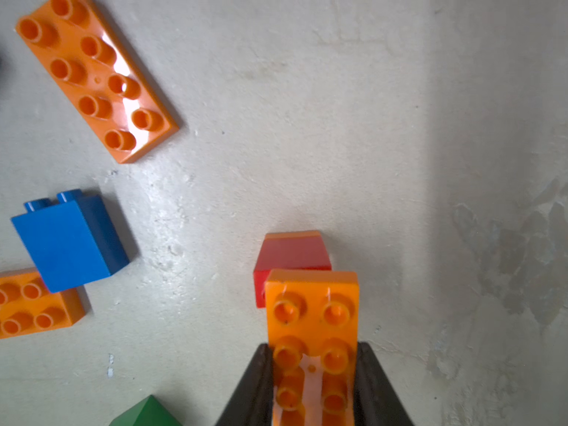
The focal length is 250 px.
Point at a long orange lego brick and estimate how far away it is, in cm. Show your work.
Location: (312, 326)
Edge pixels: (272, 356), (356, 356)
Size in the image = 356 − 272 = 84 px
Real size ≈ 3.0 cm
Distance = focal length × real size ÷ size in the image = 250 × 3.0 ÷ 84 = 8.9 cm
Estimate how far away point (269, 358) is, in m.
0.086
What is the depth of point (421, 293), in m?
0.166
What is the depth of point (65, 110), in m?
0.123
